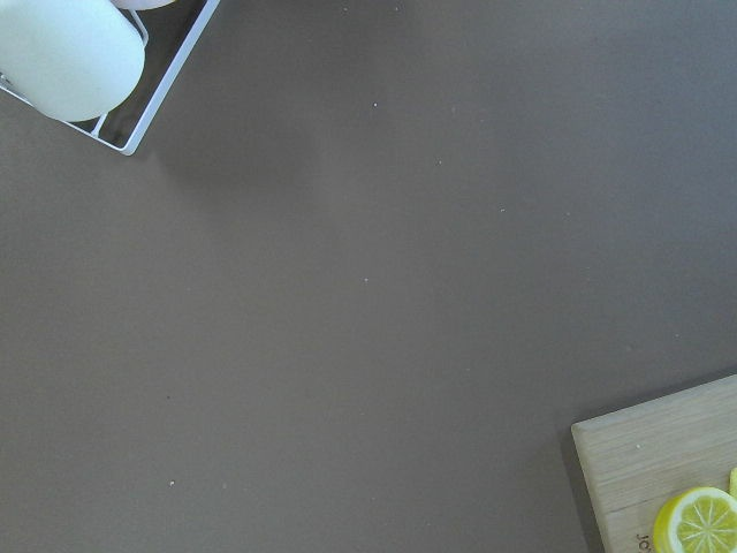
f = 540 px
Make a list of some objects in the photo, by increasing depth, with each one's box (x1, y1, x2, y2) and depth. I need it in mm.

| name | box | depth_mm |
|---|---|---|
| white mug | [0, 0, 145, 121] | 280 |
| yellow lemon half | [653, 487, 737, 553] | 374 |
| wooden cutting board | [572, 376, 737, 553] | 390 |
| white wire dish rack | [0, 0, 220, 156] | 401 |

